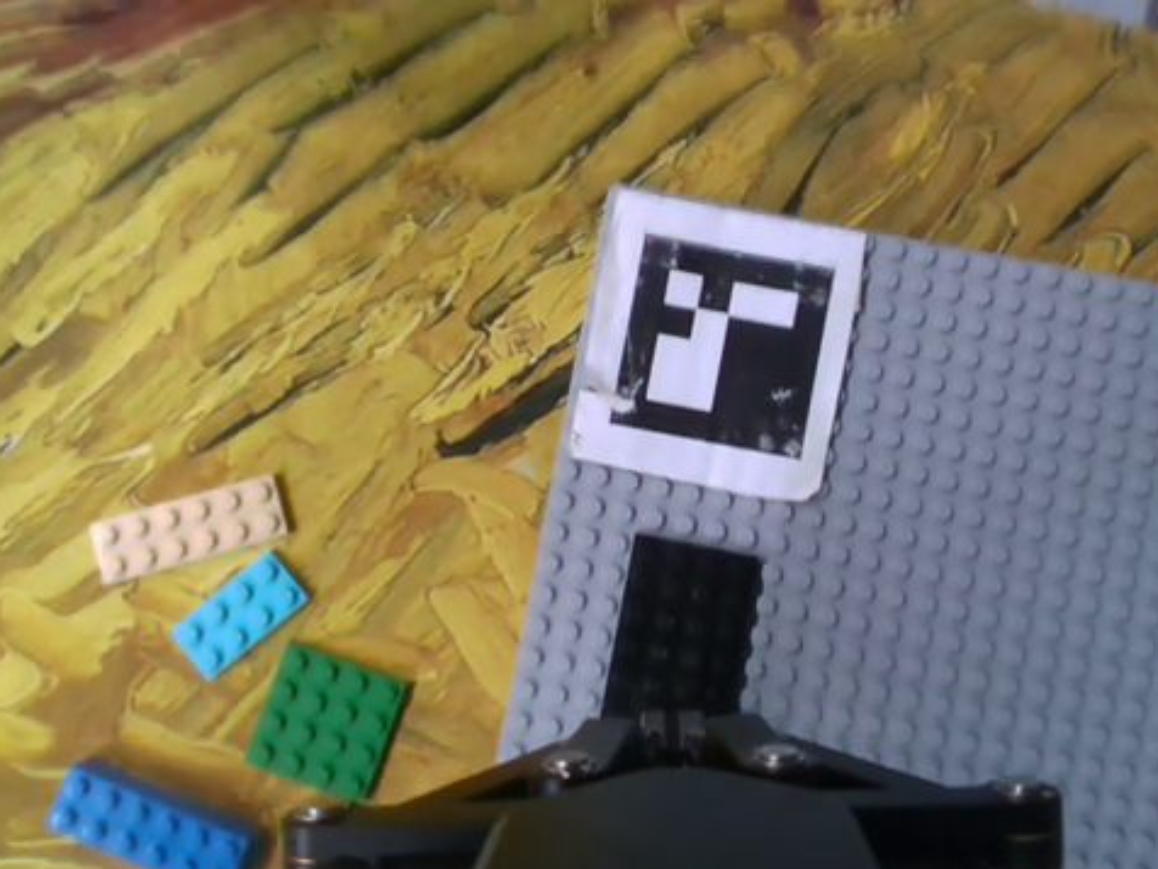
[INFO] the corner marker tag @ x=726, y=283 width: 67 millimetres
